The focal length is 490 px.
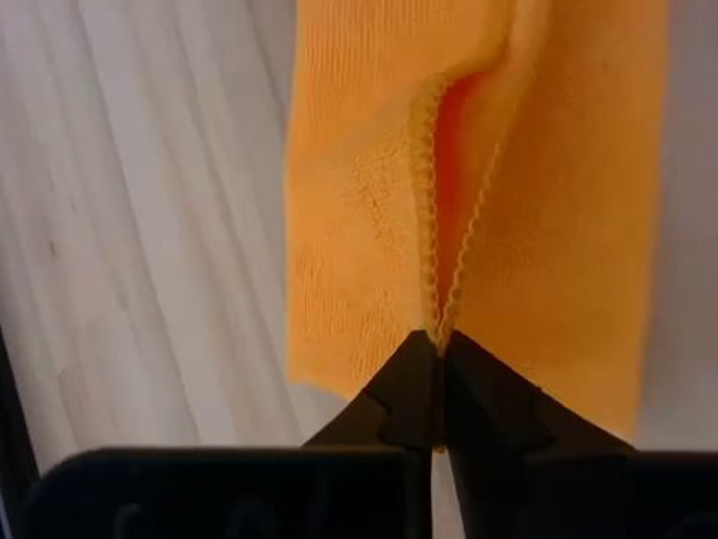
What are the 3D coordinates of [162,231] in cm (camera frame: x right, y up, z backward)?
(-9.0, 1.7, -23.0)

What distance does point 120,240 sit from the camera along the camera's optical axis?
244 mm

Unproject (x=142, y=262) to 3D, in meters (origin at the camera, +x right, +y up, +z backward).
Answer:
(-0.101, 0.003, -0.237)

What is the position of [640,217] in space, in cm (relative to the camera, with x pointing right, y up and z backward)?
(8.3, 1.5, -13.6)

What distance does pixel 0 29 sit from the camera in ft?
0.91

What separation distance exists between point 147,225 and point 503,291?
17.1cm

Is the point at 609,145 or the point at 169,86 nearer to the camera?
the point at 609,145

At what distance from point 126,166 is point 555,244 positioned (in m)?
0.20

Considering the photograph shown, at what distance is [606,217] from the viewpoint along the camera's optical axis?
0.14 m

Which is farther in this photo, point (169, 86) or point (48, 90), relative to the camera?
point (48, 90)

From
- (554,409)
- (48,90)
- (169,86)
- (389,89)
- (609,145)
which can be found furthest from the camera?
(48,90)

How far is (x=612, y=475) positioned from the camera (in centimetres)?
3.6

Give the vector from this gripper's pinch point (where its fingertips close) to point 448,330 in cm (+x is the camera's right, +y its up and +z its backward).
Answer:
(-0.1, 0.8, 0.8)

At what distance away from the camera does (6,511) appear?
280 millimetres

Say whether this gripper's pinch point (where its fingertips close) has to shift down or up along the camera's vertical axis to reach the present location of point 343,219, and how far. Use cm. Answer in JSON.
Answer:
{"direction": "up", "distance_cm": 3.7}

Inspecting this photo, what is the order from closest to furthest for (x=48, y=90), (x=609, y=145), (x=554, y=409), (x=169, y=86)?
1. (x=554, y=409)
2. (x=609, y=145)
3. (x=169, y=86)
4. (x=48, y=90)

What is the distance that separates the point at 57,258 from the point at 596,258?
10.37 inches

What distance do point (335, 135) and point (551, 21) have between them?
0.247ft

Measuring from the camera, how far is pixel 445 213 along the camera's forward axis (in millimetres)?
128

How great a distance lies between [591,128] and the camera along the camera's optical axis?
138 mm

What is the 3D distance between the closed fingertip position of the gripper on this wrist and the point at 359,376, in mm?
58

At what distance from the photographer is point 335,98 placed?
0.554 feet

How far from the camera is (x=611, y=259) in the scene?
5.46 inches

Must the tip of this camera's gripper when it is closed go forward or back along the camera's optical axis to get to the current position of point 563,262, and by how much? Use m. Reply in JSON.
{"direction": "forward", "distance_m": 0.033}

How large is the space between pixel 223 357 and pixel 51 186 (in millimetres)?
138
